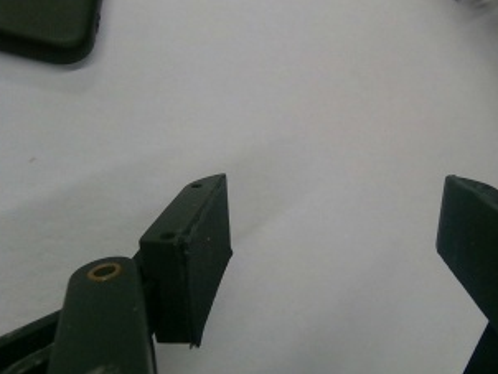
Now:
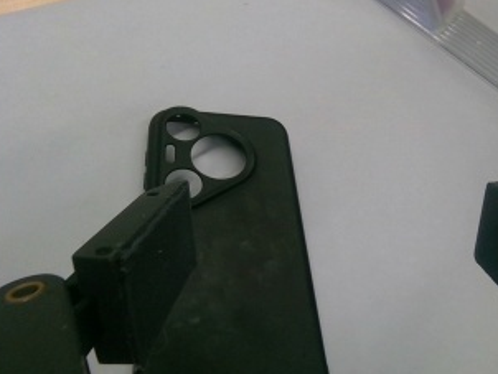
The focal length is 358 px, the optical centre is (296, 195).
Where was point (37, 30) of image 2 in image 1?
out of view
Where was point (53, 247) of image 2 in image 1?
out of view
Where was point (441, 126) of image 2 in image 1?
out of view
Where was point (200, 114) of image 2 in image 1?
out of view
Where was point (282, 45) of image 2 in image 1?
out of view
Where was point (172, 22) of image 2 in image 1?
out of view
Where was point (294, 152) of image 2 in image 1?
out of view
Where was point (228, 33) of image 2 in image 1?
out of view
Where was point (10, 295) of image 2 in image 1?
on the gripper
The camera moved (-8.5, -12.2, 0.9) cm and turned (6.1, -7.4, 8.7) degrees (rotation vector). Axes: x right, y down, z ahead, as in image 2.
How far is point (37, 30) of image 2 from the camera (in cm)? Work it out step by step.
In image 1: out of view, so can't triangulate
Estimated depth ≈ 21.2 cm
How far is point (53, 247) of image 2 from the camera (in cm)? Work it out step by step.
In image 1: out of view, so can't triangulate
Estimated depth ≈ 15.5 cm
